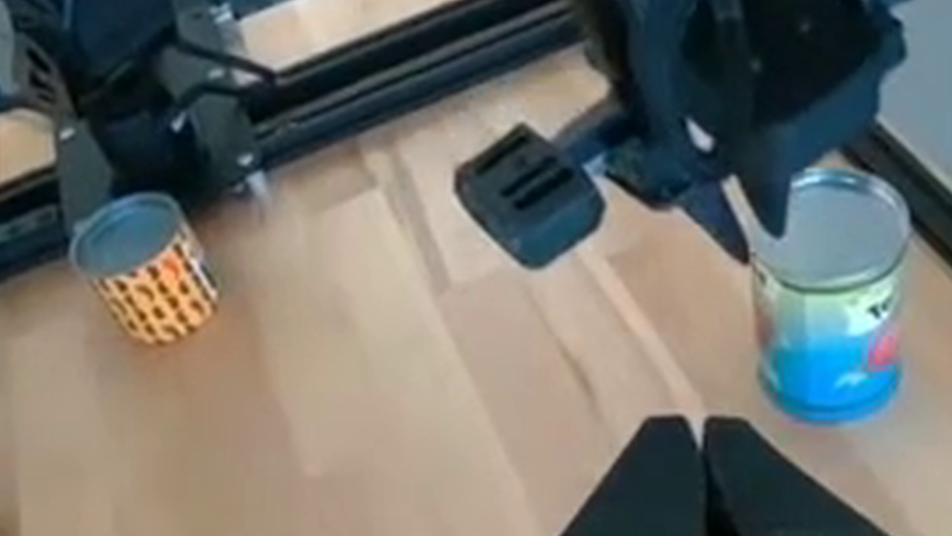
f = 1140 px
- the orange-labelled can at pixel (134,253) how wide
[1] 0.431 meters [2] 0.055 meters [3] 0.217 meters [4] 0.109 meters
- 2
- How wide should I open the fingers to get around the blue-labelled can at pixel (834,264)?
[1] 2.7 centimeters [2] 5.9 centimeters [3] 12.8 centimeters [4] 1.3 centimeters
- 2
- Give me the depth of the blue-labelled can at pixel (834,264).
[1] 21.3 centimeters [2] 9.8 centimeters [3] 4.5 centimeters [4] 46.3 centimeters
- 4
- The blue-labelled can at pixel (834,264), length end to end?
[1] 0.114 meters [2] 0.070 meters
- 1
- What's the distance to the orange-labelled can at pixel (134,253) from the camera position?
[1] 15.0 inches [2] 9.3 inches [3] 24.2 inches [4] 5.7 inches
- 3
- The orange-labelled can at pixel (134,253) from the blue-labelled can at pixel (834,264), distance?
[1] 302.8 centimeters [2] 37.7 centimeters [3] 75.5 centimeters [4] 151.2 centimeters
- 2
